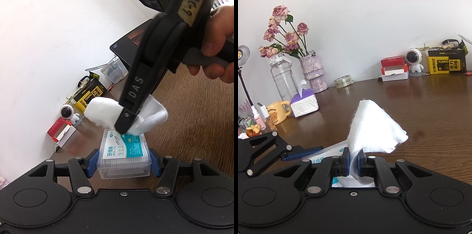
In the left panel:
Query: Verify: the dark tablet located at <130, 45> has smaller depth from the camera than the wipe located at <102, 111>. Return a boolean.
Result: false
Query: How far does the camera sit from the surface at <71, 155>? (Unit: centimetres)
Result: 40.5 cm
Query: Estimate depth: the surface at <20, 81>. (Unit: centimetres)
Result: 57.7 cm
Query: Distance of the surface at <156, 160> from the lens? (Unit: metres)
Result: 0.106 m
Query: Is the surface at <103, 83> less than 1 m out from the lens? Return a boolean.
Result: true
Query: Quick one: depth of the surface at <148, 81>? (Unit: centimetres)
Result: 9.3 cm
